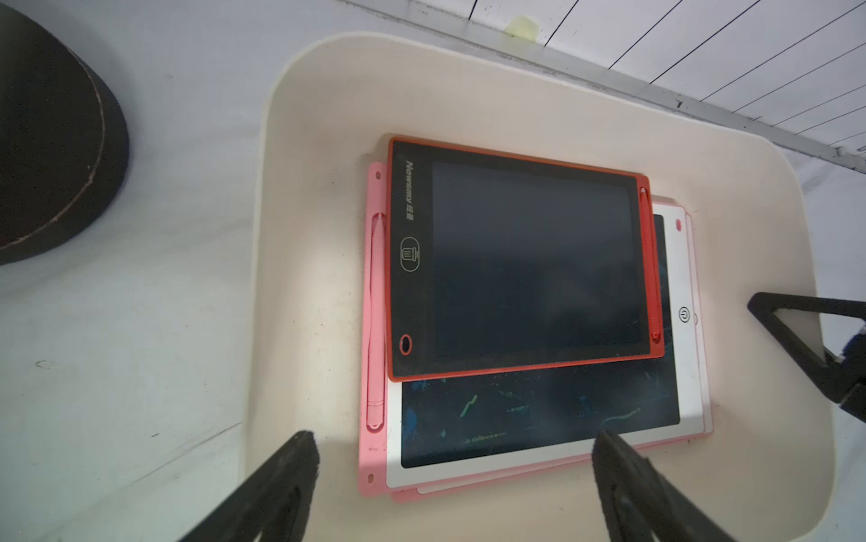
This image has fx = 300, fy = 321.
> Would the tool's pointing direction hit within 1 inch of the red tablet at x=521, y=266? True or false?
false
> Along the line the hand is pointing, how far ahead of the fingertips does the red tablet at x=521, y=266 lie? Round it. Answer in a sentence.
Depth-wise, along the approach, the red tablet at x=521, y=266 lies in front of the fingers by 5 inches.
